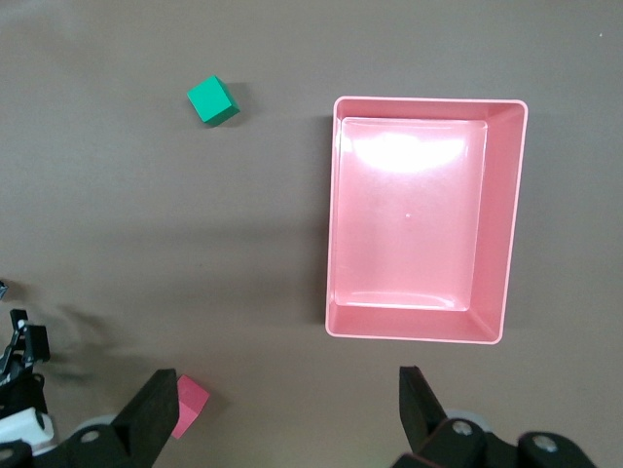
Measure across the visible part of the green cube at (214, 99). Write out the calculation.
Actual size ≈ 5.3 cm
Edges: (197, 111), (228, 91)
Size in the image = sqrt((228 - 197)^2 + (111 - 91)^2) = 37 px
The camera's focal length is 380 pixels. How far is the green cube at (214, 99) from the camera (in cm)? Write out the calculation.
Distance from the camera = focal length * actual size / size in the image = 380 * 5.3 / 37 = 54.4 cm
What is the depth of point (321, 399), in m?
0.65
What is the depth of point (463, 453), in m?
0.09
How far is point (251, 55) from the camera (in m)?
0.57
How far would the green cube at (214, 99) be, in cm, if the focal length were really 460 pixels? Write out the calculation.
Distance from the camera = focal length * actual size / size in the image = 460 * 5.3 / 37 = 65.9 cm
